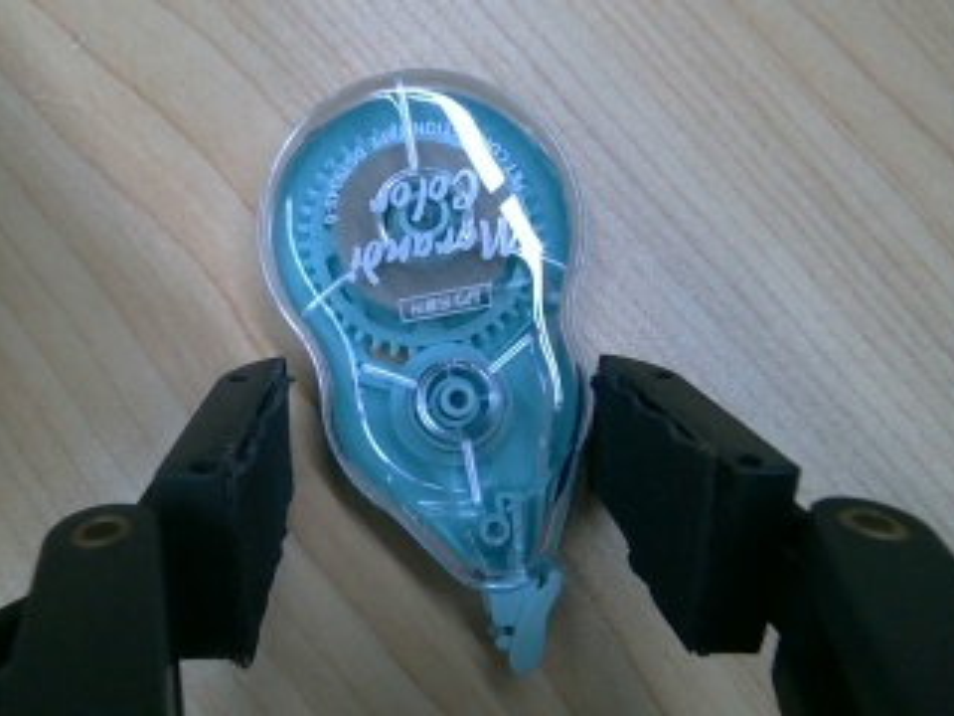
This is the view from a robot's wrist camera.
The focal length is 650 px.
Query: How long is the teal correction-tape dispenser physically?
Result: About 7.7 centimetres.
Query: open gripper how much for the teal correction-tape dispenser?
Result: About 3.9 centimetres.
